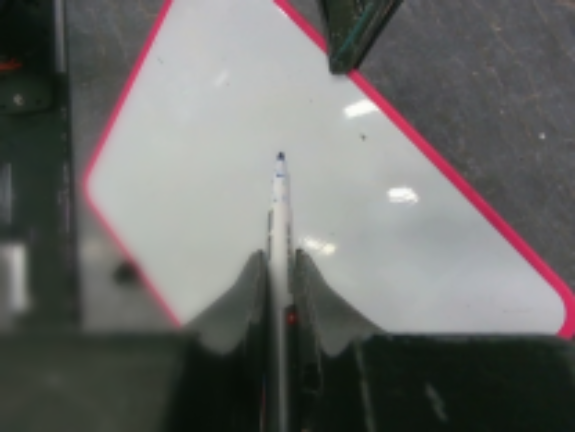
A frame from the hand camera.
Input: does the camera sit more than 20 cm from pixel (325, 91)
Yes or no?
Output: yes
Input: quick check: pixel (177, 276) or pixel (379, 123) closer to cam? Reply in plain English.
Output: Pixel (379, 123).
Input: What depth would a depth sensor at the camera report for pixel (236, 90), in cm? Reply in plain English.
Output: Maybe 27.4 cm.
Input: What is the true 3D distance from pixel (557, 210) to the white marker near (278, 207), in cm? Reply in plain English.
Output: Approximately 42.0 cm.
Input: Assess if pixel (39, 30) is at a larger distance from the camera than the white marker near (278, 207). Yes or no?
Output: yes
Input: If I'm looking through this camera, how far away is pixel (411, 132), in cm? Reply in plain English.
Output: Around 22.5 cm.
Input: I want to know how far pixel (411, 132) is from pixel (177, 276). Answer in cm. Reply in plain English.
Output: Approximately 21.1 cm.
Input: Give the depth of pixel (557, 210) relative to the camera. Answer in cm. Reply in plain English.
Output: Close to 43.8 cm.
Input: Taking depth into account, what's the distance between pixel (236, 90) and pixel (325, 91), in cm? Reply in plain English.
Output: Straight line: 6.7 cm.
